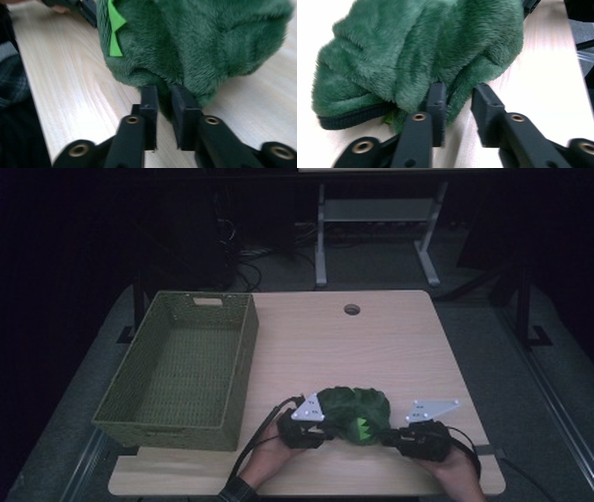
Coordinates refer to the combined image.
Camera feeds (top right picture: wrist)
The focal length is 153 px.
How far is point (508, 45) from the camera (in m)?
0.099
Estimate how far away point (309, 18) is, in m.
0.188
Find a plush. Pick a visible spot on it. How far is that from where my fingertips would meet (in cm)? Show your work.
Where the fingertips would meet: at (458, 94), depth ≈ 11.4 cm
Plush: at (416, 52), depth ≈ 10.5 cm
Ahead = object depth − fingertip depth = 10.5 − 11.4 = -0.9 cm
Right of the fingertips ≈ -3.0 cm
Down from the fingertips ≈ -2.9 cm
Total distance = √(ahead² + right² + down²) = √((-0.9)² + (-3.0)² + (-2.9)²) = 4.3 cm
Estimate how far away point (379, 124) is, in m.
0.117
